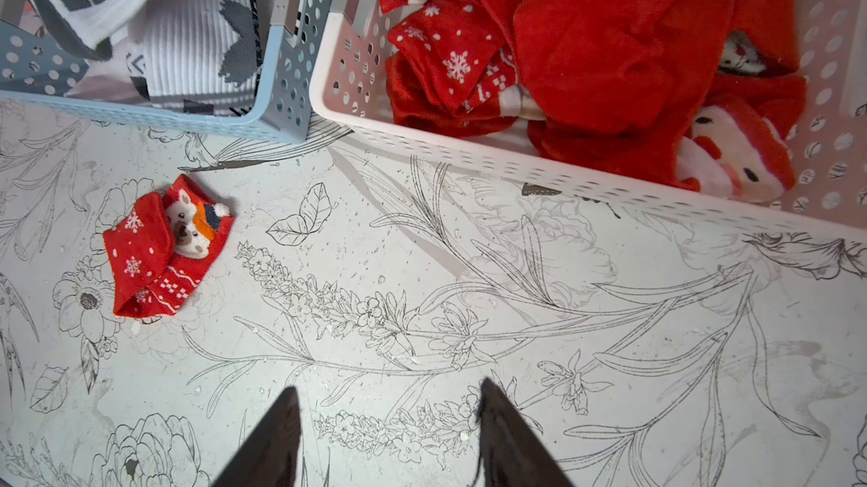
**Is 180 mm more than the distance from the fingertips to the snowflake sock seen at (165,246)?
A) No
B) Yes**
A

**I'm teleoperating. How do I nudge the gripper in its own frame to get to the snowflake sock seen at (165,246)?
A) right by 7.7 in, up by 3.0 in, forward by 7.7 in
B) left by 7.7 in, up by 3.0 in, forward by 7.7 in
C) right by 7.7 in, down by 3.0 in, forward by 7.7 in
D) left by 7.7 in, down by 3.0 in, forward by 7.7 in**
D

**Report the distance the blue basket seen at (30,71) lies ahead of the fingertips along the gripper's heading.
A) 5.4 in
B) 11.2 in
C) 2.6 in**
B

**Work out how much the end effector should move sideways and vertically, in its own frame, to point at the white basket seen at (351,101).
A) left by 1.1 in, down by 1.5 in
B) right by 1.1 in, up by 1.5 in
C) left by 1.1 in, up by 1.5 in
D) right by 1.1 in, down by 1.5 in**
C

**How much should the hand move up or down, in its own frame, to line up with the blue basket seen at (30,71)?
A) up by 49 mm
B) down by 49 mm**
A

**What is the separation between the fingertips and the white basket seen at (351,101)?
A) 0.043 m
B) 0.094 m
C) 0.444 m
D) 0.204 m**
D

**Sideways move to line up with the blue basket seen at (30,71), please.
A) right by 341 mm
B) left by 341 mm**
B

